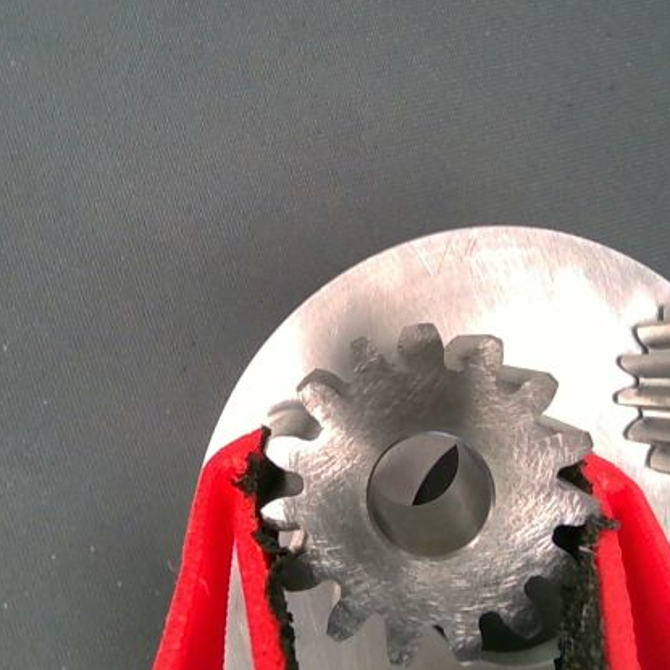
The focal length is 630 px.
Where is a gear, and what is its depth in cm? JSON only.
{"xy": [449, 559], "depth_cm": 7.5}
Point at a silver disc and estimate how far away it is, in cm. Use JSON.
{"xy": [564, 299], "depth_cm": 13.2}
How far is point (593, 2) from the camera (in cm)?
15.4
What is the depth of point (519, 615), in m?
0.075
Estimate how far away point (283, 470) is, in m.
0.082
